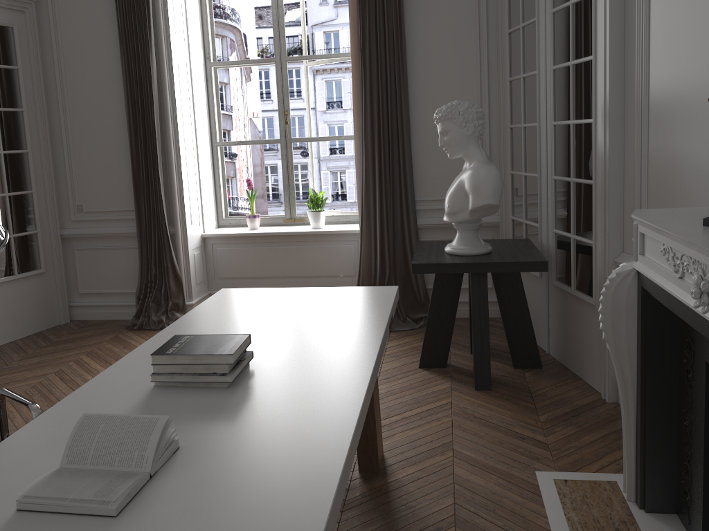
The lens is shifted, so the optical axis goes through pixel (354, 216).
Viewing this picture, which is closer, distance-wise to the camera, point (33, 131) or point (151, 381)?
point (151, 381)

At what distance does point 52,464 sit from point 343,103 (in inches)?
288

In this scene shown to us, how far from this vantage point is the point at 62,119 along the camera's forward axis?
17.1ft

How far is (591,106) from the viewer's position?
3.30 metres

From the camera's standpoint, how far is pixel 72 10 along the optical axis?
5.09 meters

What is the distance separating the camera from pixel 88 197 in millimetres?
5285

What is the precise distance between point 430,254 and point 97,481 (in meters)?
2.65

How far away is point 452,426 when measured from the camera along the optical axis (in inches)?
126

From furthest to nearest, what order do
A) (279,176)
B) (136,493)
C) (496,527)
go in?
(279,176)
(496,527)
(136,493)

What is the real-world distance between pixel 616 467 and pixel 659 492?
0.35m

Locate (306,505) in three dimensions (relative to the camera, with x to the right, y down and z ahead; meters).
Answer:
(-0.10, 0.58, 1.22)

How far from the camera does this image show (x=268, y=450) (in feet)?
4.76

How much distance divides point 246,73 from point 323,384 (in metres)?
7.16

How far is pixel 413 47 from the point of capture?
4.73 meters

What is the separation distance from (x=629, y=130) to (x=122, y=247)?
4.11 m

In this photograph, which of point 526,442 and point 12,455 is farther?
point 526,442

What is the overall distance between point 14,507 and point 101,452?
190 mm

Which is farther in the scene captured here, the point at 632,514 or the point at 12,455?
the point at 632,514

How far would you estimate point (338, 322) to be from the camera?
2437mm

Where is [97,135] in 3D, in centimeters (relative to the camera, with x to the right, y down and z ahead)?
(-218, -69, 520)

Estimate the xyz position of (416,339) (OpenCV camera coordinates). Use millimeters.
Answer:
(451, 899, 4458)

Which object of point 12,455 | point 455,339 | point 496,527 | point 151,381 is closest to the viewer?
point 12,455

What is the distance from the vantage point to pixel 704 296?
64.9 inches
